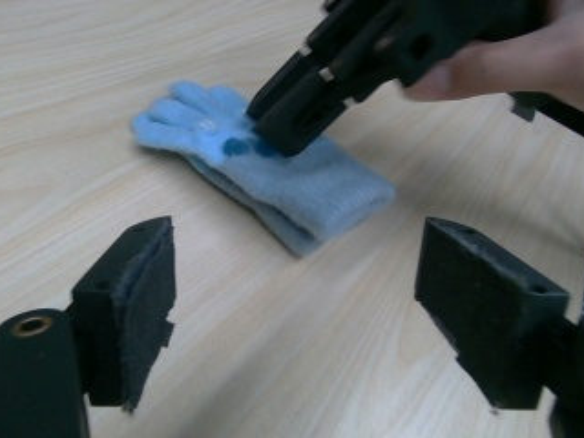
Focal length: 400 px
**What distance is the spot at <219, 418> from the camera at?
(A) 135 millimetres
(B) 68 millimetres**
(A)

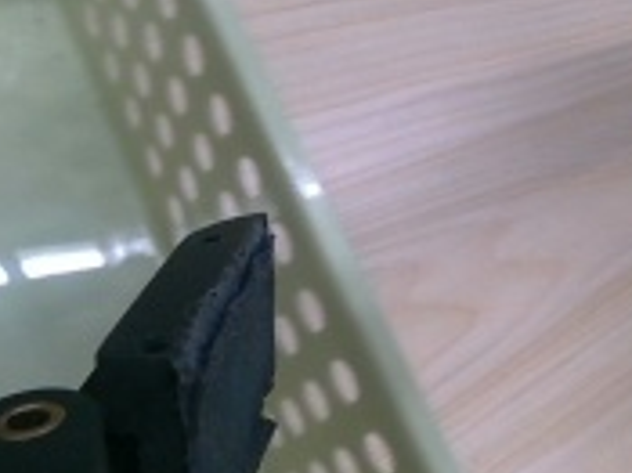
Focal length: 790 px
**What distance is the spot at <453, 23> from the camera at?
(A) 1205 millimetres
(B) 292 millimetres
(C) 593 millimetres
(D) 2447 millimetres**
(B)

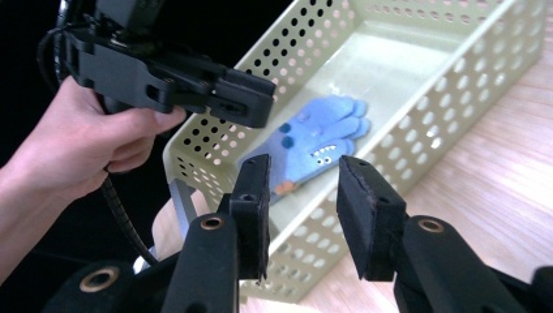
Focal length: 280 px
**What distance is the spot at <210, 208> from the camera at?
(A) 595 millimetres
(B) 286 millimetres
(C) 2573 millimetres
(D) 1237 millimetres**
(B)

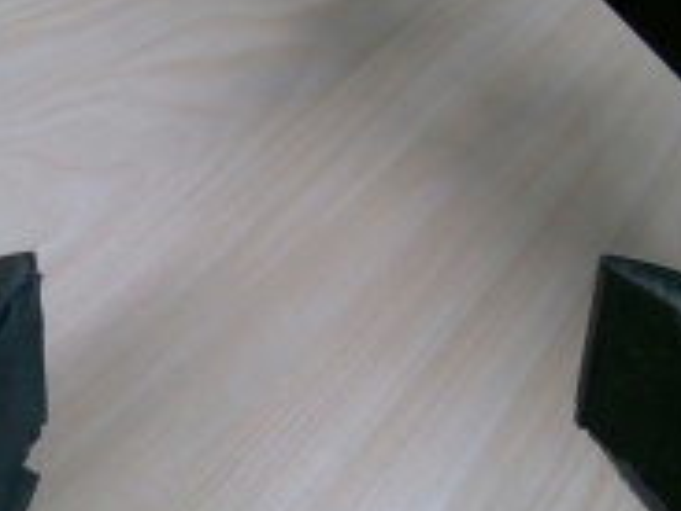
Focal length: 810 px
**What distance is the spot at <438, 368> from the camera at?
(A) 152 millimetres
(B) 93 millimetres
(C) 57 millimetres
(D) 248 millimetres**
(D)

